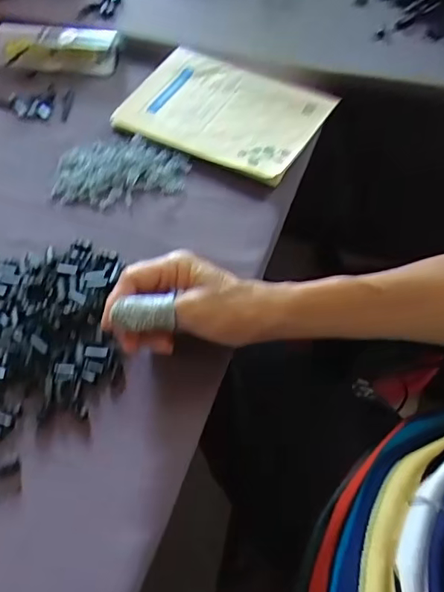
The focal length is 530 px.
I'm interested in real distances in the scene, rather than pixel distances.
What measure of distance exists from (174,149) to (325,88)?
0.19m

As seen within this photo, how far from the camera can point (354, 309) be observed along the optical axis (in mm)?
400

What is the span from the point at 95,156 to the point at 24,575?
0.39 meters

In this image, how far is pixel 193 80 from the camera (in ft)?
2.00

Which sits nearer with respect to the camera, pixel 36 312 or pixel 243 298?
pixel 243 298

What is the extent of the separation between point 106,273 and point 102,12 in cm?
43.9

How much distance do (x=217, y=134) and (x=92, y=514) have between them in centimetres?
38.4

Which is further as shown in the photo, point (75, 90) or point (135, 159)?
point (75, 90)

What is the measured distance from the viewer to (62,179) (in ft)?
1.77

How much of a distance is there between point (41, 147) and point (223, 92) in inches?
8.40

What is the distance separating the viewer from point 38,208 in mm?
535

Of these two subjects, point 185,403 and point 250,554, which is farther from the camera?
point 250,554

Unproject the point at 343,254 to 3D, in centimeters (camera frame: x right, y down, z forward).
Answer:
(20.7, -7.1, 89.6)

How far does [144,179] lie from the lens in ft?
1.76

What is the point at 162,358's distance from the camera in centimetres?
40.7

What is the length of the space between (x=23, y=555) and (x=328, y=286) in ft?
0.91

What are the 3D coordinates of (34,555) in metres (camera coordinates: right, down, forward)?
(-0.122, 0.169, 0.345)

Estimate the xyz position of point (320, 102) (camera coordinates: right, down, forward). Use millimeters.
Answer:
(109, -213, 581)

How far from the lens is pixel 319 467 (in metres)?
0.50

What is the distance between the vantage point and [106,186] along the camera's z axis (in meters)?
0.54

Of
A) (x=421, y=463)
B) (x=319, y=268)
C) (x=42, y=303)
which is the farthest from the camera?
(x=319, y=268)

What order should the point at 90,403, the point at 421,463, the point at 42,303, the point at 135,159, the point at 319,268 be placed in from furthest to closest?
the point at 319,268 > the point at 135,159 > the point at 42,303 > the point at 90,403 > the point at 421,463

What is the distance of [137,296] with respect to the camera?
36.8 cm
